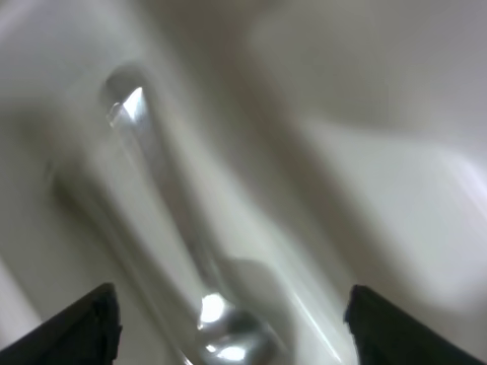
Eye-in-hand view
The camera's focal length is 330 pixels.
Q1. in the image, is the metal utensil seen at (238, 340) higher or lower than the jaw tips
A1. Lower.

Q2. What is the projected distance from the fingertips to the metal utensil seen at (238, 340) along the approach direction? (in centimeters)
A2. About 4.8 cm.

